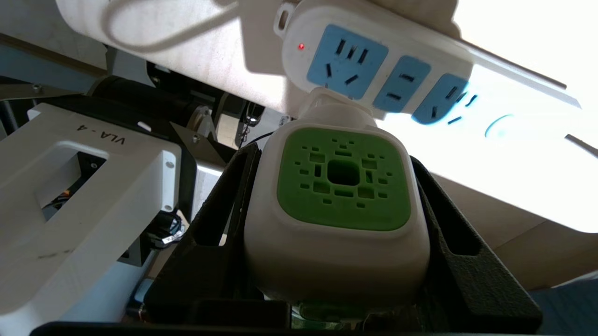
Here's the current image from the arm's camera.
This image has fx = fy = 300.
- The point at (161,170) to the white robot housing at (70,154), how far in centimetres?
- about 11.2cm
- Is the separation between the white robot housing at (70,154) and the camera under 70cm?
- yes
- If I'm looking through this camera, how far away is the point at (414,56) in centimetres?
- about 15.9cm
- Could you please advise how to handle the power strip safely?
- Keep it dry and avoid touching the socket slots.
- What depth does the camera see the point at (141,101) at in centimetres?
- about 46.5cm
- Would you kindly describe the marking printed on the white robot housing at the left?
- It is marked with the dark text "VLA - 4".
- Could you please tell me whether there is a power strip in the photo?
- Yes, there is.
